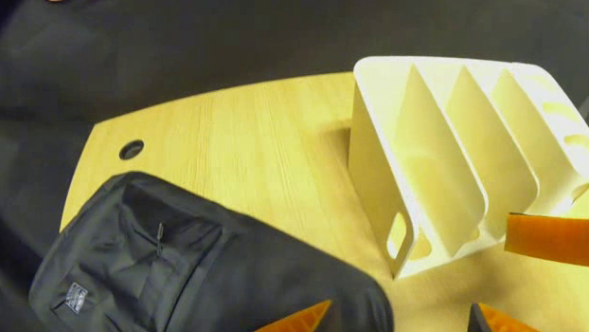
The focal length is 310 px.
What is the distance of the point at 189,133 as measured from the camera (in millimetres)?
573

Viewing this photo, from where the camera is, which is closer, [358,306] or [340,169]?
[358,306]

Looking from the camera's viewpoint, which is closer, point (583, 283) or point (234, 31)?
point (583, 283)

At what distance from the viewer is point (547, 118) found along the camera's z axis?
31.4 centimetres

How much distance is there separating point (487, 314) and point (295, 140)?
45.4 cm

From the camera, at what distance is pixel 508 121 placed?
0.381m

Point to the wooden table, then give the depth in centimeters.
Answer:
[255, 132], 55.5 centimeters

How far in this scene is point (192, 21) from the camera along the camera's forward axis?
500 mm

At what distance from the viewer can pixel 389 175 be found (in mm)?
288

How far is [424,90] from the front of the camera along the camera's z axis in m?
0.354

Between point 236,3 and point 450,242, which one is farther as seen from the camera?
point 236,3

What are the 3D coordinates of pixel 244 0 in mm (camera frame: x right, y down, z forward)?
(-122, -339, 483)

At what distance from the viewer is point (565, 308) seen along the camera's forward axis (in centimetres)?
26.0

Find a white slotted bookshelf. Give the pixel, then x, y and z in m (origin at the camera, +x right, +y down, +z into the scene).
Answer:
(462, 151), at (0.180, -0.021, 0.292)

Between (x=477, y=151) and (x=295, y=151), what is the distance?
29.2 cm

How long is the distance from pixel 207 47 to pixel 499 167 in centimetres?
57.6

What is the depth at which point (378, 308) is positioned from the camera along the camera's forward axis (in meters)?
0.310

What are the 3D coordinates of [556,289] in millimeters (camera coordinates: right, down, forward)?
(373, 210, 287)

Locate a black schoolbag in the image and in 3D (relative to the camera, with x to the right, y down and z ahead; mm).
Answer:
[179,285], at (-143, 144, 308)

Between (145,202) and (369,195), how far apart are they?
0.308m
